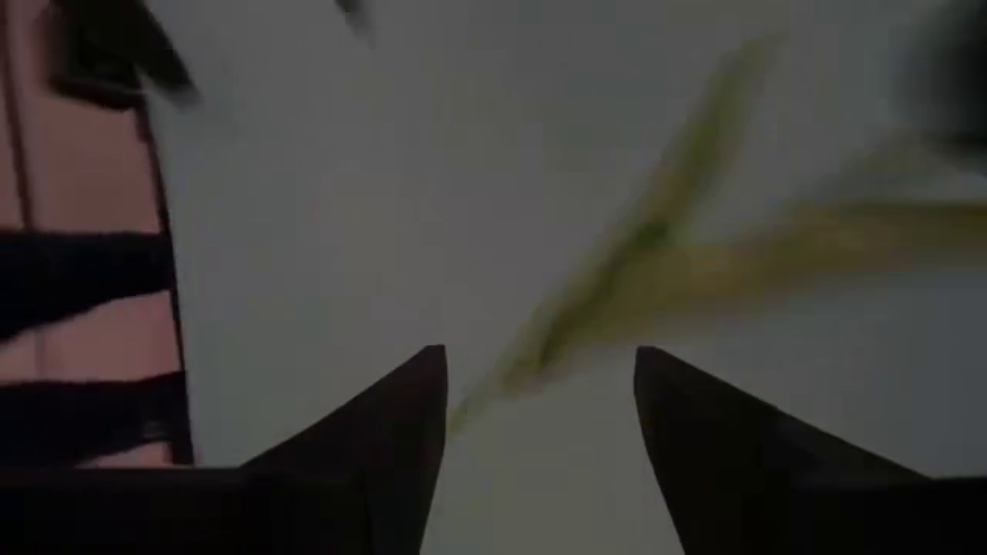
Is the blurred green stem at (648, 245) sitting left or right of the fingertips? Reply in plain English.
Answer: For alignment with the blurred green stem at (648, 245), the direction of travel is right.
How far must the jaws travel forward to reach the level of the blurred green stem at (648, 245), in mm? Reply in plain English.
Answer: The axial distance from the jaws to the blurred green stem at (648, 245) is 108 millimetres.
